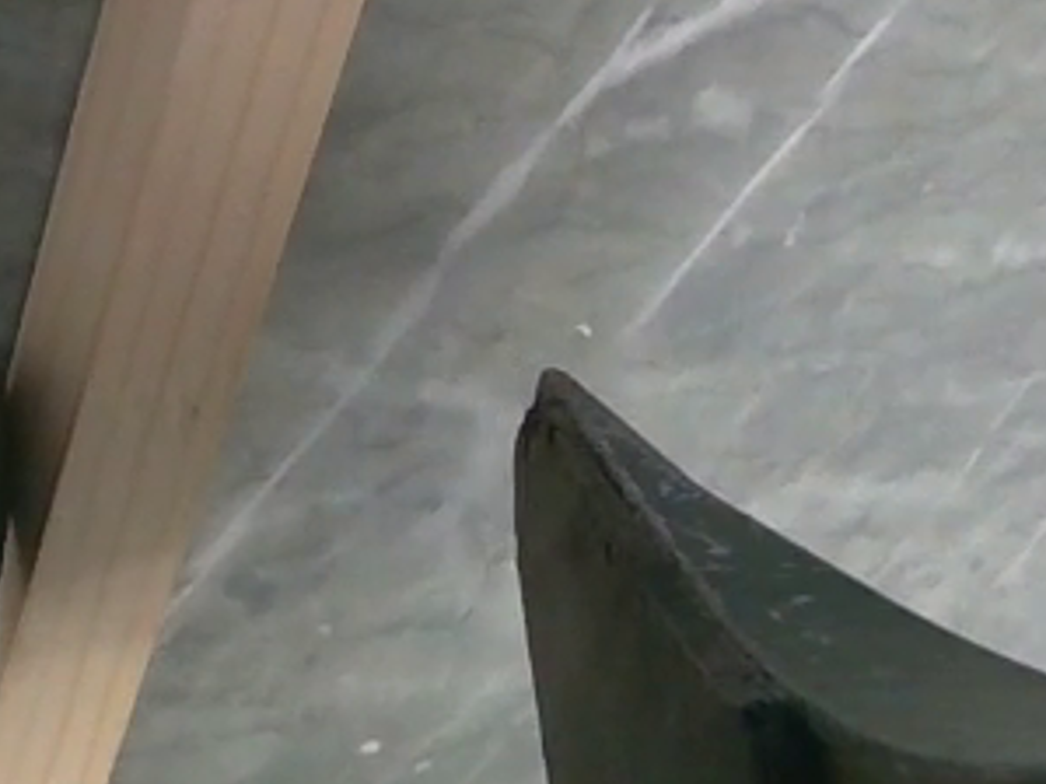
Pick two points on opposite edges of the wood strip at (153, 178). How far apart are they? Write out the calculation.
True size ≈ 2.2 cm
Opposite edges: (67, 153), (288, 219)
Size in pixels = √((288 - 67)² + (219 - 153)²) = 231 px
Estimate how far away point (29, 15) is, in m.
0.136
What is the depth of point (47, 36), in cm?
13.8
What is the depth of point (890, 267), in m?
0.196
